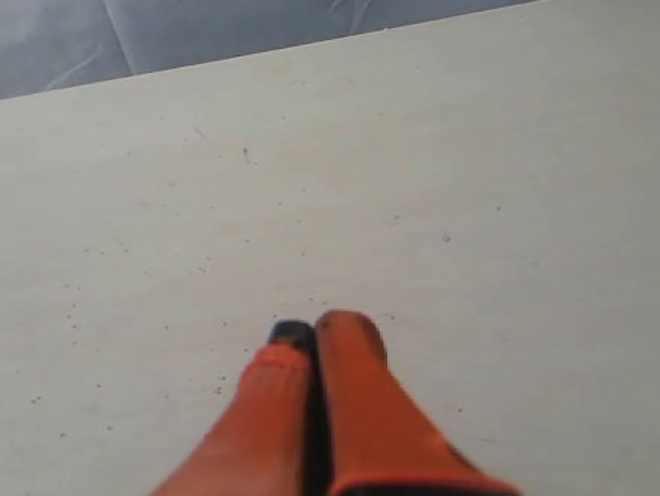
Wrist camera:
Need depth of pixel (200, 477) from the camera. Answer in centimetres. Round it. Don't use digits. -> eight centimetres
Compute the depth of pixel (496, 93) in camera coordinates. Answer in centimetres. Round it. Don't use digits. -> fifty-two centimetres
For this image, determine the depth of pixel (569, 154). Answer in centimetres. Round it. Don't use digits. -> forty-five centimetres
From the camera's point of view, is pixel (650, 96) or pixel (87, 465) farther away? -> pixel (650, 96)
